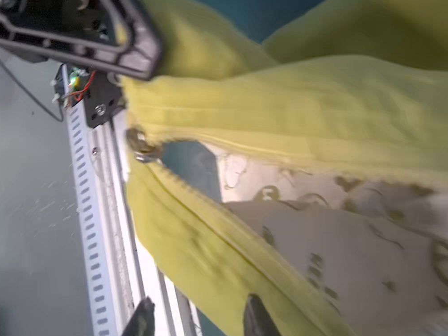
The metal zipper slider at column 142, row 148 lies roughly 5.8 cm from the fingertips.
